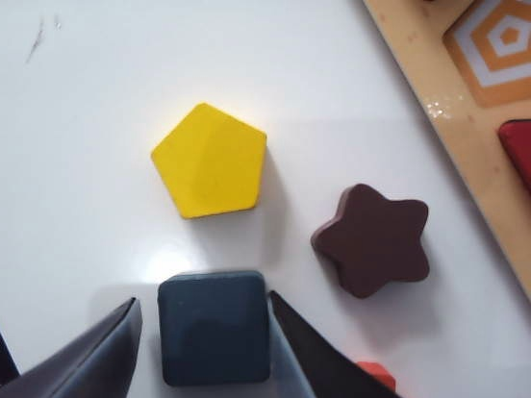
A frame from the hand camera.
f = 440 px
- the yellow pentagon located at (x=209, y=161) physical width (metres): 0.034
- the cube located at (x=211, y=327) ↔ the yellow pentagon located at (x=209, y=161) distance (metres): 0.050
